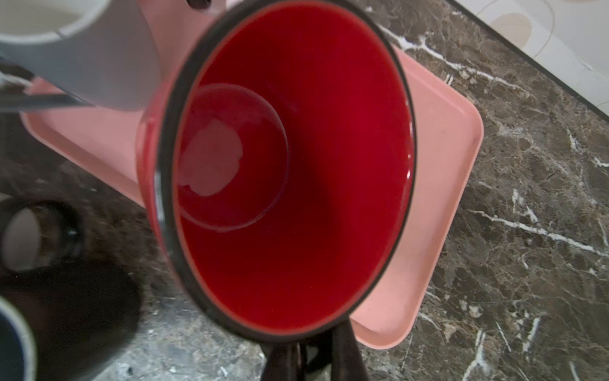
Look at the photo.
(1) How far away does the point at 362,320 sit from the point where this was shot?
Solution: around 0.232 m
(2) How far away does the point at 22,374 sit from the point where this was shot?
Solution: around 0.113 m
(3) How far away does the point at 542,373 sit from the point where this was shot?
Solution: around 0.254 m
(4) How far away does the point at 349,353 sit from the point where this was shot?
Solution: around 0.072 m
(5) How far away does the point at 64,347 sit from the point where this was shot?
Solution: around 0.130 m
